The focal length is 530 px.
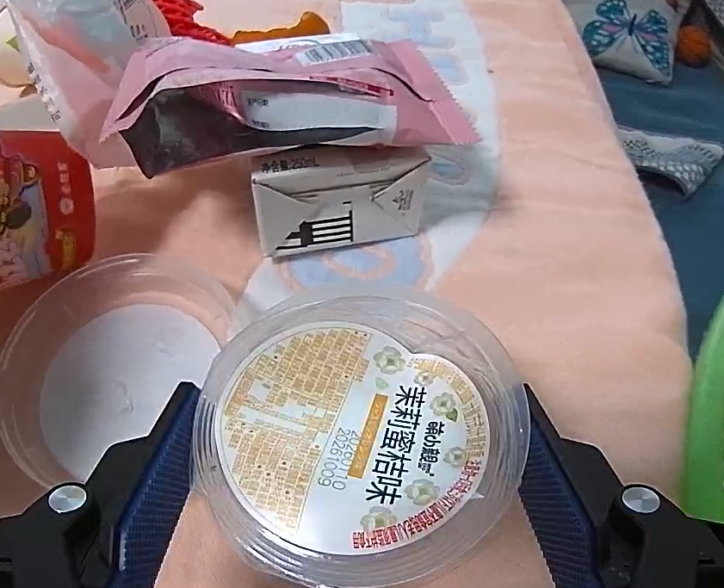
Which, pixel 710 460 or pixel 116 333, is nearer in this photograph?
pixel 710 460

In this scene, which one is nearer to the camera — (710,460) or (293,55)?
(710,460)

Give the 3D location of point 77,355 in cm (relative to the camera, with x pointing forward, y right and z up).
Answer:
(18.2, -10.8, -2.5)

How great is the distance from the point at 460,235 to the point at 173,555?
159mm

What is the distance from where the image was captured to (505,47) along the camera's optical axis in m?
0.310

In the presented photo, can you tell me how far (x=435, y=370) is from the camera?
11.2cm

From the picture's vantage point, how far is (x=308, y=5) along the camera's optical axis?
0.360 metres

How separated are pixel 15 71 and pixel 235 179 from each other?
0.652 ft

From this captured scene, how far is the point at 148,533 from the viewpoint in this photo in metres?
0.080

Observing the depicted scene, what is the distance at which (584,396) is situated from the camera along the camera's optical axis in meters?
0.165

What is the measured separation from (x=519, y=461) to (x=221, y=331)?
12.4cm

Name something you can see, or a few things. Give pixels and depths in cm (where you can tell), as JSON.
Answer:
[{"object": "small carton", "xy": [339, 200], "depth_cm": 19.1}, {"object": "pink wrapper", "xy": [281, 97], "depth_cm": 16.0}, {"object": "clear lid", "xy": [115, 363]}, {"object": "clear bag", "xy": [73, 37]}, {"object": "blanket", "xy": [521, 235], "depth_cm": 21.1}, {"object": "printed lid", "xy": [357, 449], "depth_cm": 10.2}]

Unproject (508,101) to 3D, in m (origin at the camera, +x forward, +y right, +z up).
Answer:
(0.271, 0.081, 0.105)

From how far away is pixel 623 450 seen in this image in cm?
15.2

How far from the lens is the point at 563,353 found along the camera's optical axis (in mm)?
176

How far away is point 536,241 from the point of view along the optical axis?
0.208m

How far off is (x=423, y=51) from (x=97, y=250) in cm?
22.7

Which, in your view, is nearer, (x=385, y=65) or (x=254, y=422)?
(x=254, y=422)
